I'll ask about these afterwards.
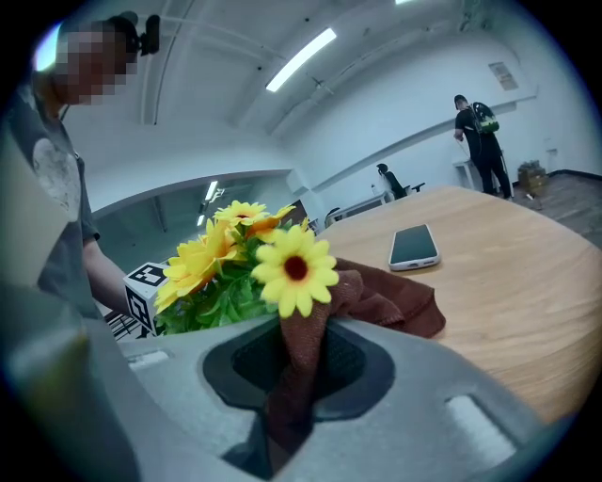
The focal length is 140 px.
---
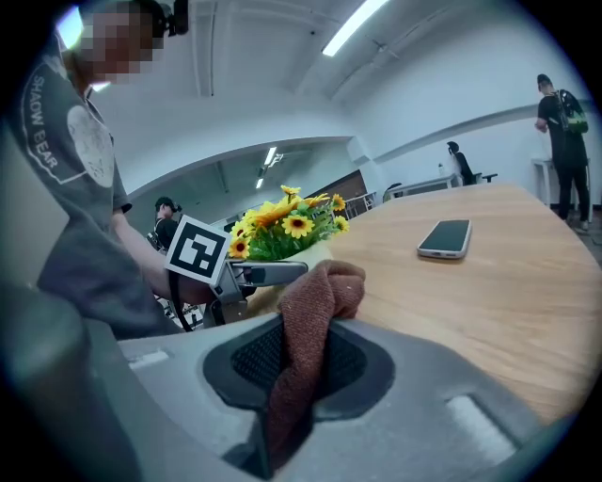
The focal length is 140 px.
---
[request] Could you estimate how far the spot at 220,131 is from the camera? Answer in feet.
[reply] It's 5.5 feet away.
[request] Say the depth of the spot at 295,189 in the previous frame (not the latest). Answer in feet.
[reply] Roughly 11.2 feet.
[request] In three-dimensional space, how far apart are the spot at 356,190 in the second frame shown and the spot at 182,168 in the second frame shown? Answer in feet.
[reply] 12.6 feet or so.
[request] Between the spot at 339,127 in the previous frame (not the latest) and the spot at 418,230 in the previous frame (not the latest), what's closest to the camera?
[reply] Closer: the spot at 418,230 in the previous frame (not the latest)
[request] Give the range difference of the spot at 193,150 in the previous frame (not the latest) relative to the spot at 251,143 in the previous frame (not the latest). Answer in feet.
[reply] Just about -2.7 feet.
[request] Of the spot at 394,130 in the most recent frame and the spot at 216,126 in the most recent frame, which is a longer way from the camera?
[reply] I think the spot at 394,130 in the most recent frame.
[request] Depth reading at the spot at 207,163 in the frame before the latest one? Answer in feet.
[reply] Estimated at 6.1 feet.
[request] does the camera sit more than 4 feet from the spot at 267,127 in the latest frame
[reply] yes
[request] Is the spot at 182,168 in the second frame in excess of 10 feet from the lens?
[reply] no
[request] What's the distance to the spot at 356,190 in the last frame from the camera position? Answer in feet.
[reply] Roughly 11.9 feet.
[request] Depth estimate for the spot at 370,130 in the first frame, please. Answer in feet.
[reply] I'd say 7.0 feet.
